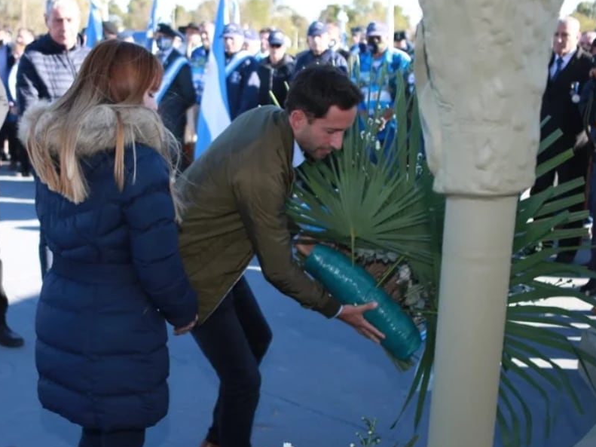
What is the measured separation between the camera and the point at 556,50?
7.25 metres

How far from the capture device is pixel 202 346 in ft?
9.86

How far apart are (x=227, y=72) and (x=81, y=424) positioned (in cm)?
754

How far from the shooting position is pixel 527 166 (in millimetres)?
1393

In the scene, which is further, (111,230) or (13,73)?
(13,73)

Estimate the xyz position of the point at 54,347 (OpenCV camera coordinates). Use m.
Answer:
(-0.76, 0.38, 2.50)

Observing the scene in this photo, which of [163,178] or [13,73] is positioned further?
[13,73]

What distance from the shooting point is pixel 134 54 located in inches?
98.1

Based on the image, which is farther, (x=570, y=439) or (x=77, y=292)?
(x=570, y=439)

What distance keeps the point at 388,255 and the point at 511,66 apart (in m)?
1.29

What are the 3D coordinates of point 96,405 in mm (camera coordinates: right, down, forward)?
(-612, 555, 2458)

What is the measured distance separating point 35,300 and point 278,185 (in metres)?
3.64

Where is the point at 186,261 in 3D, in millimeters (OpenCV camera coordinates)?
(-393, 135, 2874)

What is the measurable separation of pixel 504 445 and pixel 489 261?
1109 mm

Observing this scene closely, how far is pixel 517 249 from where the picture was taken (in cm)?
226

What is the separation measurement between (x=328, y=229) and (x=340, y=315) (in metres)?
0.28

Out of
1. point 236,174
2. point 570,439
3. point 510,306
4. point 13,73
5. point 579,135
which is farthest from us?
point 13,73

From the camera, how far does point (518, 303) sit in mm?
2272

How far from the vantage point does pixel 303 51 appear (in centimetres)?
1113

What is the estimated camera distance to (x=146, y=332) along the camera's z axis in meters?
2.51

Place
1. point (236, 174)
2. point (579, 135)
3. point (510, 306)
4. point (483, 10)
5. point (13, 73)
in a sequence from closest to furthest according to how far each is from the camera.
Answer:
point (483, 10) < point (510, 306) < point (236, 174) < point (579, 135) < point (13, 73)

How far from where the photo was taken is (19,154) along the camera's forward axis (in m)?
11.6

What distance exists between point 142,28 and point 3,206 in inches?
1912
